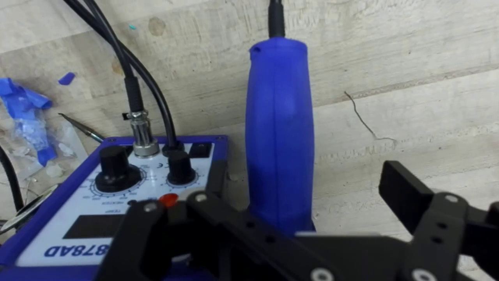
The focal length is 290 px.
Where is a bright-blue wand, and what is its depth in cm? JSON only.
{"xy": [278, 125], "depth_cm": 13.7}
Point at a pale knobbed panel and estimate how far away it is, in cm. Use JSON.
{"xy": [152, 172], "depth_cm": 19.0}
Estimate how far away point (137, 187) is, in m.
0.17
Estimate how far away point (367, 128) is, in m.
0.24
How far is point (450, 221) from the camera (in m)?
0.10
